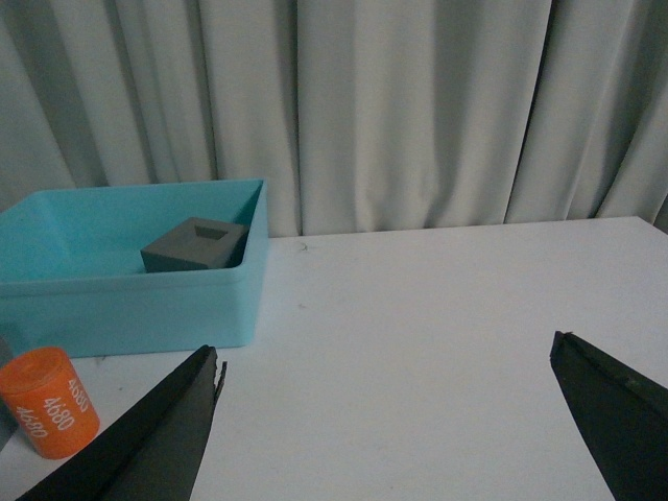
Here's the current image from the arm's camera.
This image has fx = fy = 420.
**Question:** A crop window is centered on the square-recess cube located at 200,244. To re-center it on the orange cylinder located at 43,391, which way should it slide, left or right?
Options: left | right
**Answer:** left

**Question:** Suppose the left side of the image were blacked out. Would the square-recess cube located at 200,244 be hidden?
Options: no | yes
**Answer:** yes

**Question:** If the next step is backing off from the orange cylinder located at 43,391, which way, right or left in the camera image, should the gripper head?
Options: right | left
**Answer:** right

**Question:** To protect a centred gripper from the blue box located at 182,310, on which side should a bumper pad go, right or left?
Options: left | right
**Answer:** left

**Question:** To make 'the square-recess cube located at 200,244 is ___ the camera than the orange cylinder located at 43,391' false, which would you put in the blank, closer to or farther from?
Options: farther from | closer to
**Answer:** closer to

